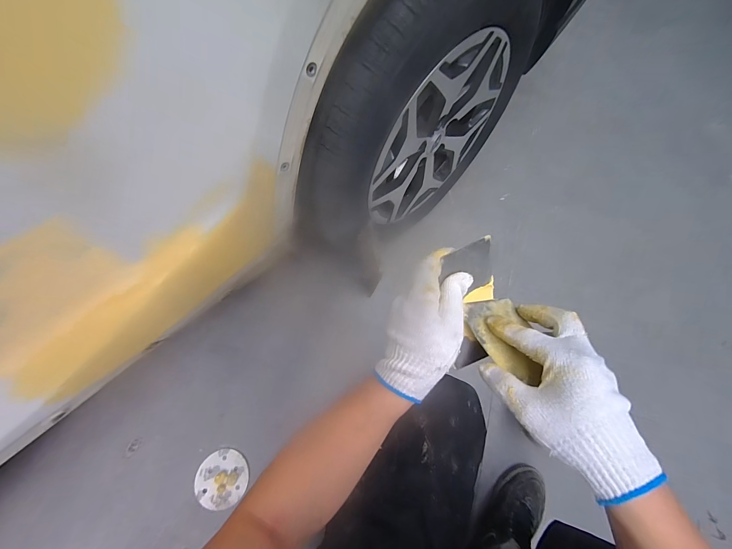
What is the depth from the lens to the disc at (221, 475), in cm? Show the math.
Edges: (221, 448), (221, 511)
Actual size across the line of sight ≈ 15.1 cm
Size in the image = 511 - 448 = 63 px
Focal length ≈ 310 px
Depth = focal length · actual size / size in the image = 310 · 15.1 / 63 = 74.3 cm
